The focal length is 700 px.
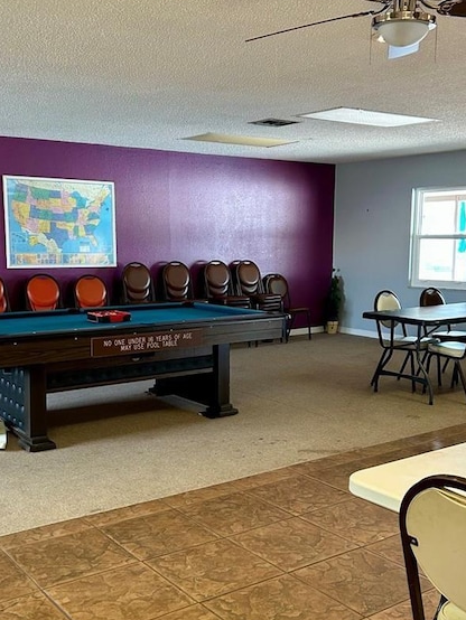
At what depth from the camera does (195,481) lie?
13.2 feet

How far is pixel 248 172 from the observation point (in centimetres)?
942

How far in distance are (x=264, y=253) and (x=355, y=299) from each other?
159 cm

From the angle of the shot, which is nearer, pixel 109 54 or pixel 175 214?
pixel 109 54

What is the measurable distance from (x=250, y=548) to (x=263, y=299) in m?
5.99

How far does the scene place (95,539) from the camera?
3.22 meters

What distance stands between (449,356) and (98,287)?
390 cm

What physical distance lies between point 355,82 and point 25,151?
4.02 m

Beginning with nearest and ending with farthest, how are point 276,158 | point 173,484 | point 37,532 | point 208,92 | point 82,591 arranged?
1. point 82,591
2. point 37,532
3. point 173,484
4. point 208,92
5. point 276,158

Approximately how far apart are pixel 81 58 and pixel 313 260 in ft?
21.2

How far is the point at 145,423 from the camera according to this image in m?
5.29

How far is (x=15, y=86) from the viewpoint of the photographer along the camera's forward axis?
4968 mm

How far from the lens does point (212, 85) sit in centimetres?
497

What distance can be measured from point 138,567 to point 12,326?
106 inches

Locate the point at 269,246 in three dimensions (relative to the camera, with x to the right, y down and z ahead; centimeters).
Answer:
(51, -87, 974)

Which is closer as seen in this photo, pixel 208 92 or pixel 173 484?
pixel 173 484

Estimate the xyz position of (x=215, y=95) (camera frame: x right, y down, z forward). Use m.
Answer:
(-0.13, -1.60, 5.33)

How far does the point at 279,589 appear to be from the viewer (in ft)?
9.06

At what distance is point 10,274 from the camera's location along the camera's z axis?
24.8 ft

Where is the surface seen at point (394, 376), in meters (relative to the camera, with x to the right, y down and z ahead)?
(1.61, 0.67, 6.89)

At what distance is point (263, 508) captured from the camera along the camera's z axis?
3.61 m

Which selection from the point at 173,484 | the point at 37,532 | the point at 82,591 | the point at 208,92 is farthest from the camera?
the point at 208,92
